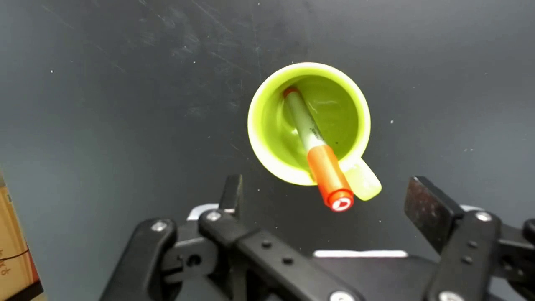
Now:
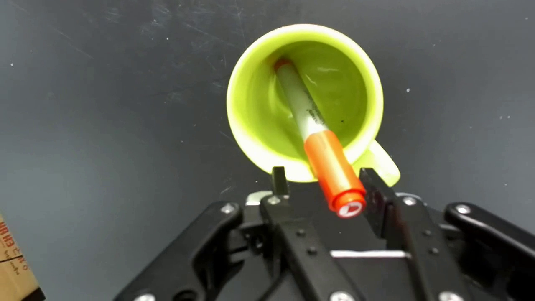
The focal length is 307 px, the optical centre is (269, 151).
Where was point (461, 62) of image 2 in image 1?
[435, 103]
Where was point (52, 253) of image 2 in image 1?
[58, 247]
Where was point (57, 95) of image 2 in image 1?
[88, 102]
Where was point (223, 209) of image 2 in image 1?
on the gripper
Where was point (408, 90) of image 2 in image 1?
[391, 122]
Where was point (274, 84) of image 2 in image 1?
[282, 107]
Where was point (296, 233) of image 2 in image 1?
on the gripper
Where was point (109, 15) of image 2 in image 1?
[145, 38]
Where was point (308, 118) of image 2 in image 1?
[311, 135]
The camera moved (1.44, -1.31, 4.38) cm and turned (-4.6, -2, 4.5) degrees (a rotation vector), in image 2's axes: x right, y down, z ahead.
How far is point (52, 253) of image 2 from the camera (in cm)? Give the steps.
Match in image 1: (58, 247)
Lens distortion: small
Without the rotation = (58, 247) rotated by (4.6, 2, -4.5) degrees = (85, 234)
Parallax in x = 85 − 52 = 33 px
Pixels from centre = 85 − 269 = -184 px
Depth = (focal length × move right − pixels from centre × move ahead) / parallax = (307 × 1.44 − (-184) × 4.38) / 33 = (442.08 − (-805.92)) / 33 = 1248 / 33 = 37.8 cm
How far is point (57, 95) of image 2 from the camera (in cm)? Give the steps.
Match in image 1: (88, 102)
Lens distortion: small
Without the rotation = (88, 102) rotated by (4.6, 2, -4.5) degrees = (96, 92)
Parallax in x = 96 − 57 = 39 px
Pixels from centre = 96 − 269 = -173 px
Depth = (focal length × move right − pixels from centre × move ahead) / parallax = (307 × 1.44 − (-173) × 4.38) / 39 = (442.08 − (-757.74)) / 39 = 1199.82 / 39 = 30.8 cm
